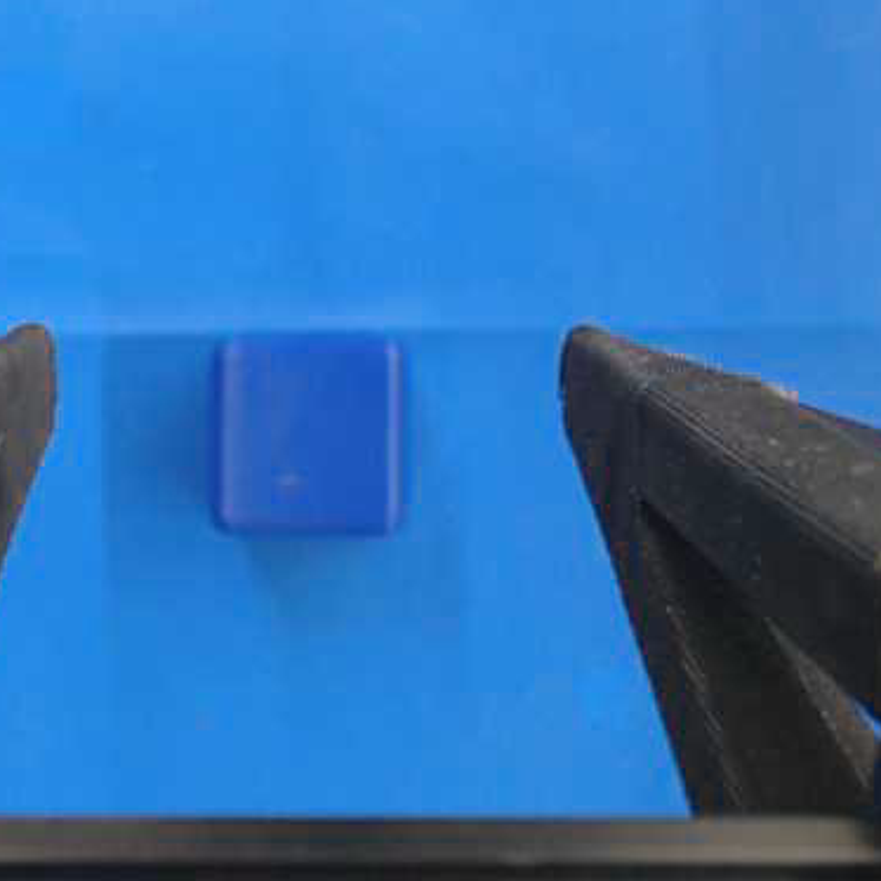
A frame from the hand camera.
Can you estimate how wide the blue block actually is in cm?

4.1cm

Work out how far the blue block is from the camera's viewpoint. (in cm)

30.9cm

